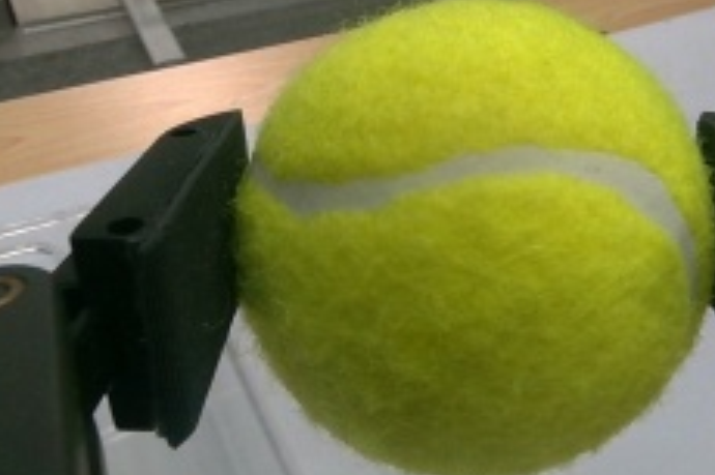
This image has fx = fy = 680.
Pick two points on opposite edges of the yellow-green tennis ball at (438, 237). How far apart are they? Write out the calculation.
Physical size ~ 6.5 cm
Opposite edges: (240, 237), (713, 237)
Size in pixels = 713 - 240 = 473 px
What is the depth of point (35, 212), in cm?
31.4
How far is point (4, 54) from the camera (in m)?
1.519
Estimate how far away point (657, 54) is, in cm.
48.9
